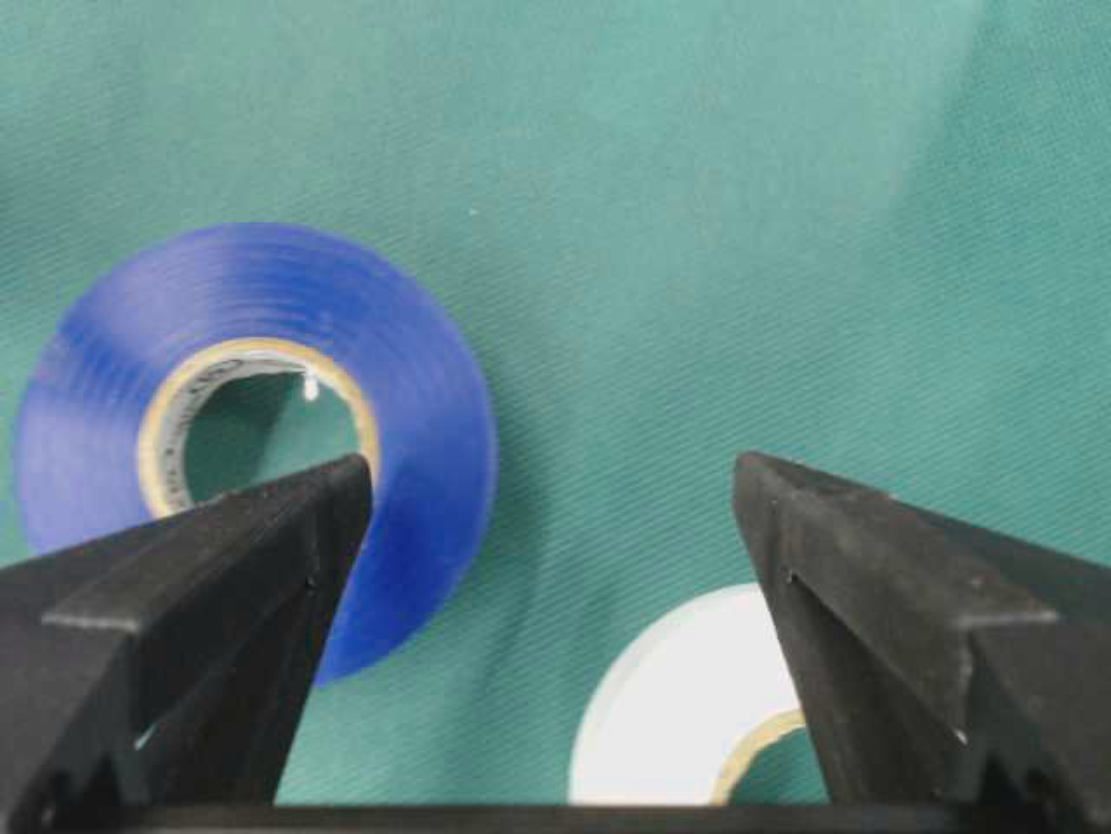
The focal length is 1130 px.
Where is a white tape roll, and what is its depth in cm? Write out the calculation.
Position in the image: (696, 695)
Opposite edges: (623, 652), (742, 772)
Apparent span = sqrt((742 - 623)^2 + (772 - 652)^2) = 169 px
Real span ≈ 2.6 cm
Depth = focal length * real span / apparent span = 1130 * 2.6 / 169 = 17.4 cm
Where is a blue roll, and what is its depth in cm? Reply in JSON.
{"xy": [217, 304], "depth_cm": 16.5}
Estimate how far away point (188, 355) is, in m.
0.16
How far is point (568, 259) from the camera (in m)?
0.20
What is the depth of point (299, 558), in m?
0.13
